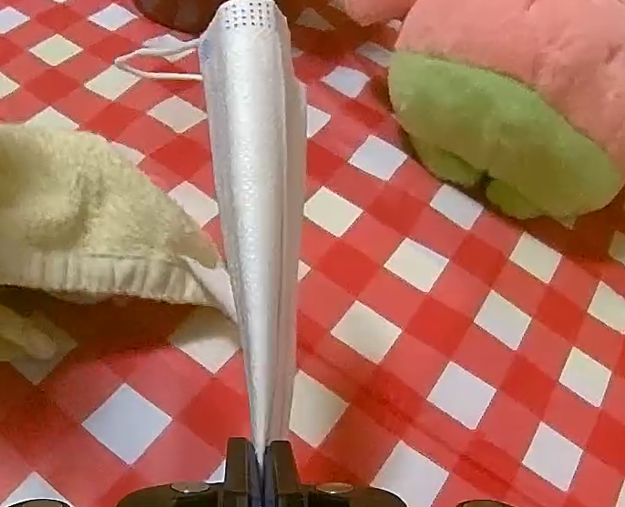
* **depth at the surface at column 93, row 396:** 258 mm.
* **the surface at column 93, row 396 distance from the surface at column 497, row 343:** 190 mm.
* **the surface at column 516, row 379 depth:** 312 mm.
